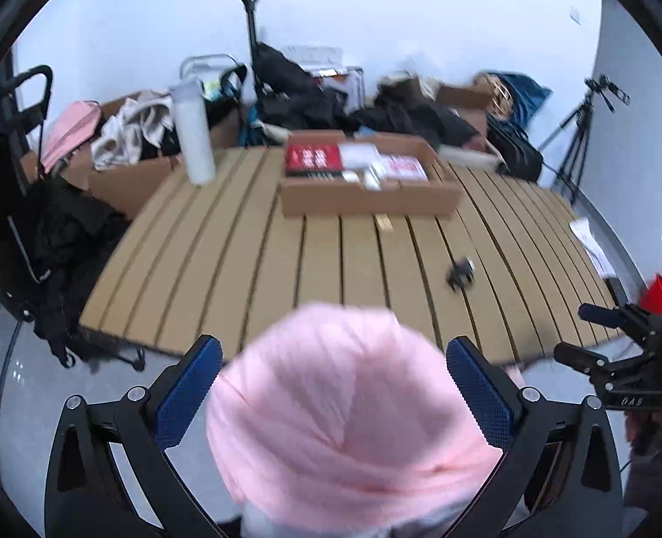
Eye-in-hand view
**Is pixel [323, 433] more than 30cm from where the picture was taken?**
No

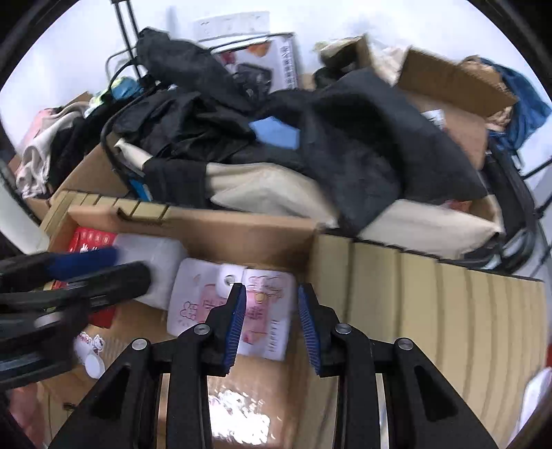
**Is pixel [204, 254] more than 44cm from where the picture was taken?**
No

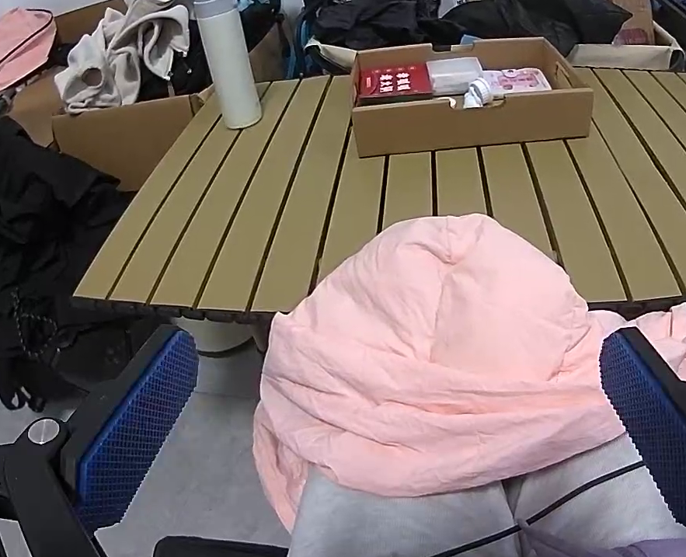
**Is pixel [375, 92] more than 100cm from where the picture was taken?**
No

